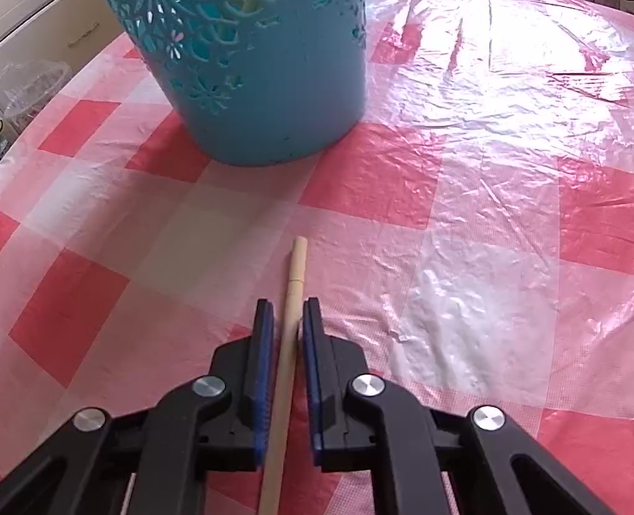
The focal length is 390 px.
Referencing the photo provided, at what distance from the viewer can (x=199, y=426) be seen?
2.76 inches

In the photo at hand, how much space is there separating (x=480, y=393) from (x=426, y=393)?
0.056 feet

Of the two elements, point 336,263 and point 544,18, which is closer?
point 336,263

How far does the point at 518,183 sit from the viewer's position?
14.7cm

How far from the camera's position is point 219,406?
0.248ft

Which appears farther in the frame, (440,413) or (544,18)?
(544,18)

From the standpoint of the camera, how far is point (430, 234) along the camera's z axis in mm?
143

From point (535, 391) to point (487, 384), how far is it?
0.017 metres

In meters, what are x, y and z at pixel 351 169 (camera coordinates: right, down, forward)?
(0.016, -0.039, 0.167)

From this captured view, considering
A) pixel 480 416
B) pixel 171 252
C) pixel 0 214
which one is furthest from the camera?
pixel 0 214

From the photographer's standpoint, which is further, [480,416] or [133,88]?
[133,88]

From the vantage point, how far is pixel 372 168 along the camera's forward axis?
0.542 ft

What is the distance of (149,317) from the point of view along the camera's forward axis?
0.142 meters

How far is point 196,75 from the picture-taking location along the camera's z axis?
131mm

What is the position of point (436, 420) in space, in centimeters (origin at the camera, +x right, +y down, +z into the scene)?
(2.7, 3.7, 7.8)

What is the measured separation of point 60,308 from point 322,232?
126 mm

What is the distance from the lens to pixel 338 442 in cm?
7.1

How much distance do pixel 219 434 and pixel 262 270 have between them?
0.082 meters

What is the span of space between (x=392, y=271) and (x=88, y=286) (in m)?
0.133

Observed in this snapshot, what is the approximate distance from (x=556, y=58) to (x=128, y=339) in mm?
281

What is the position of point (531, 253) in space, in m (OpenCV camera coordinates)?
(0.081, 0.000, 0.130)

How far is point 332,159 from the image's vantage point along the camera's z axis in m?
0.172

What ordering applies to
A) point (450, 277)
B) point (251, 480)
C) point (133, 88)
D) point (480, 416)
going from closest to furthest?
point (480, 416)
point (251, 480)
point (450, 277)
point (133, 88)
